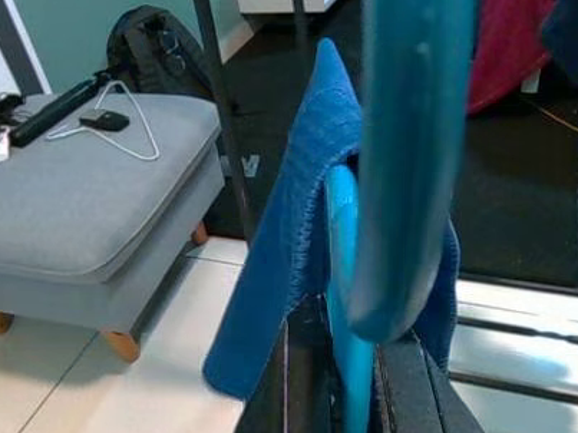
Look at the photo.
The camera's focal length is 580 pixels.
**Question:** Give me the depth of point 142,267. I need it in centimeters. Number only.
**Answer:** 104.2

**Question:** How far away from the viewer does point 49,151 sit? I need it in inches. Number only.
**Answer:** 44.8

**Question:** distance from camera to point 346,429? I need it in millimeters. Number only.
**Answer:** 73

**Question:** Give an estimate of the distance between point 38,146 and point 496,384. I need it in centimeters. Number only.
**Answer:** 95.2

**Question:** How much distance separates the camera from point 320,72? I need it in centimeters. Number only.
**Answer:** 14.4

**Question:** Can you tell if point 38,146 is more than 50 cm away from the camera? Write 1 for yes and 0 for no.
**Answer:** 1

